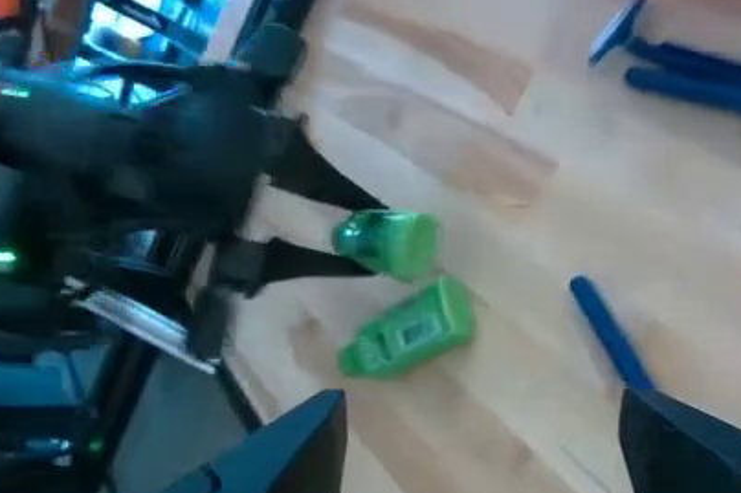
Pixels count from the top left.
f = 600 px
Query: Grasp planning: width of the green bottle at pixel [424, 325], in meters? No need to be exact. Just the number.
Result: 0.04
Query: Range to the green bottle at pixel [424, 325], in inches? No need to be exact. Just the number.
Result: 13
